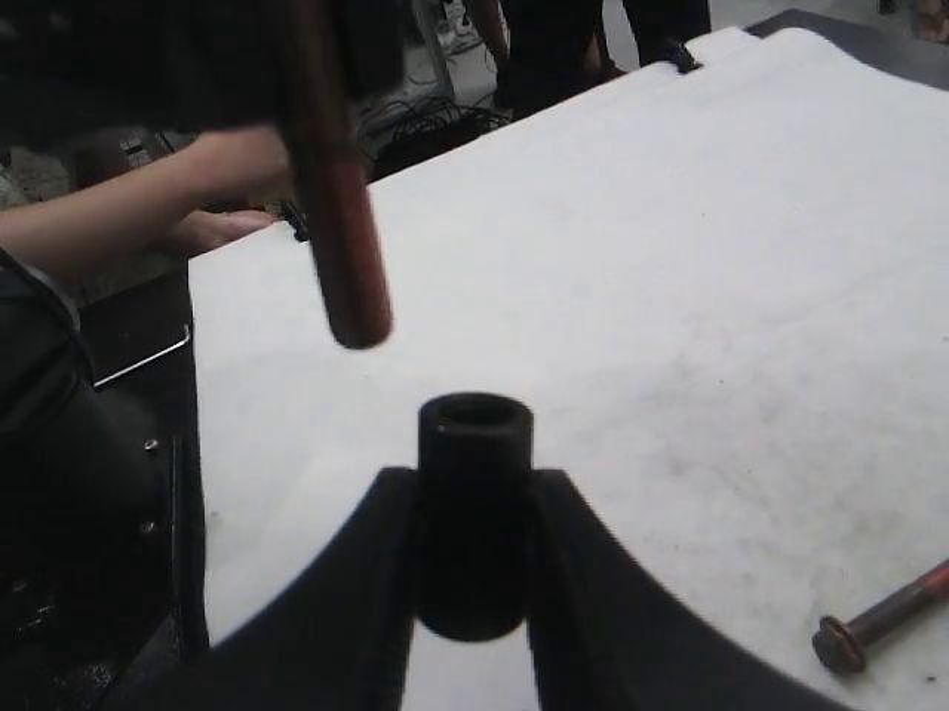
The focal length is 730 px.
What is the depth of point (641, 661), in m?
0.068
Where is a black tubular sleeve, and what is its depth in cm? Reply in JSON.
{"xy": [475, 443], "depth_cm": 10.4}
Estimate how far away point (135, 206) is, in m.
0.499
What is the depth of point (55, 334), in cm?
37.4
